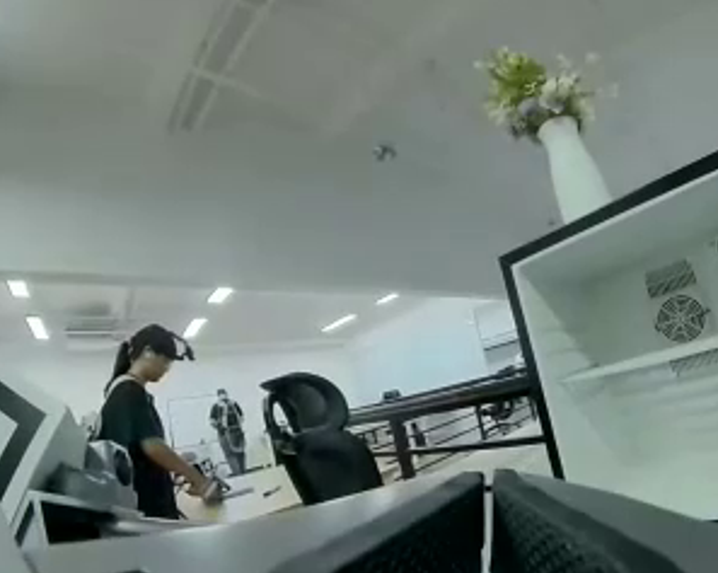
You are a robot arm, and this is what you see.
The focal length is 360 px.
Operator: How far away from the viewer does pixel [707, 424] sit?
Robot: 0.39 metres
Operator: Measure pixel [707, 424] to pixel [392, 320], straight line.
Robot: 4.91 metres
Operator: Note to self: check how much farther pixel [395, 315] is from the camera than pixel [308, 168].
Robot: 1.96 metres
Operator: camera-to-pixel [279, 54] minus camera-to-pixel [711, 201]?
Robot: 2.24 metres
